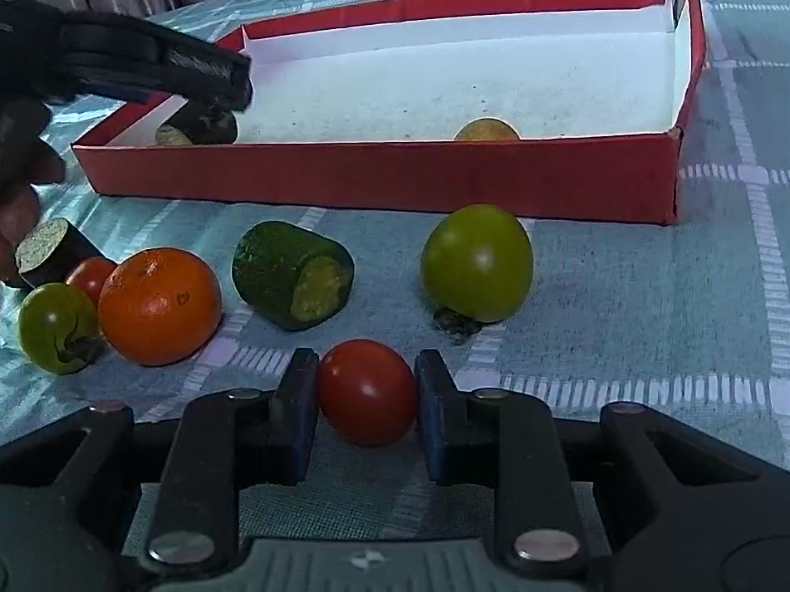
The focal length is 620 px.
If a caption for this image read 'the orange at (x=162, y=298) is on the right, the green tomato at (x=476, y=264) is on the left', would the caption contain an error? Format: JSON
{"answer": "yes"}
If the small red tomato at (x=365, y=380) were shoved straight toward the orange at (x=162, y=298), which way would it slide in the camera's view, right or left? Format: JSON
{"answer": "left"}
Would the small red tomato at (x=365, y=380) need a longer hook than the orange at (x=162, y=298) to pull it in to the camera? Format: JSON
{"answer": "no"}
